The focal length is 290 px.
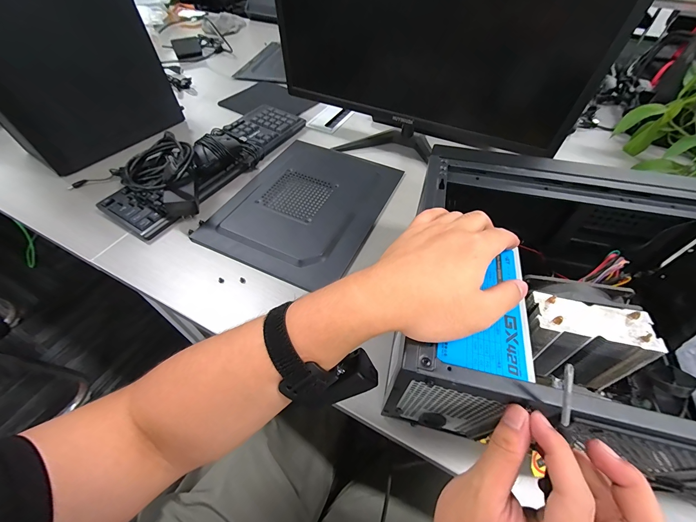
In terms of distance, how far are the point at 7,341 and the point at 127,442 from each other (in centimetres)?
136.1

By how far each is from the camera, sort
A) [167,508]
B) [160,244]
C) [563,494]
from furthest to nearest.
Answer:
1. [160,244]
2. [167,508]
3. [563,494]

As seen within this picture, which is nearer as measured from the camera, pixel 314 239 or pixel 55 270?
pixel 314 239

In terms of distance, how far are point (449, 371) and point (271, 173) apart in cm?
51.6

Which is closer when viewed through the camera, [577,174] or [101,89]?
[577,174]

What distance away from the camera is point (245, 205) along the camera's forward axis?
525mm

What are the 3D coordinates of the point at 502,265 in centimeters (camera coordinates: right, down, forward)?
(13.9, 0.4, 26.2)

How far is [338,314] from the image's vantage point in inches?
7.84

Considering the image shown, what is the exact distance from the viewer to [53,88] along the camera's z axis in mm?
716

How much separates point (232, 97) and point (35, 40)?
37.8cm

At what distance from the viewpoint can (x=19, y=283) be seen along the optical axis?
1.212 meters

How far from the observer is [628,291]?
0.267 meters

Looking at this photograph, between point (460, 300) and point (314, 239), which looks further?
point (314, 239)

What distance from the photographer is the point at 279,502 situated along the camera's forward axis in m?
0.387

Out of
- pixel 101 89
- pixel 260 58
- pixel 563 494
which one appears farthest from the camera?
pixel 260 58

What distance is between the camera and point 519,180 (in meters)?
0.341

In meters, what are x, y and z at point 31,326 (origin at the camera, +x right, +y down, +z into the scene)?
(-1.252, 0.260, 1.156)

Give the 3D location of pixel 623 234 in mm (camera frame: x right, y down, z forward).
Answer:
(351, -34, 372)

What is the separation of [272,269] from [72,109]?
0.824 m

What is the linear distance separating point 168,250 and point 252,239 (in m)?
0.137

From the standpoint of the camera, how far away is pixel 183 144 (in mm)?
539

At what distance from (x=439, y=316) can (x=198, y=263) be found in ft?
1.304

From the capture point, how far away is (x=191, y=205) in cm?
48.6
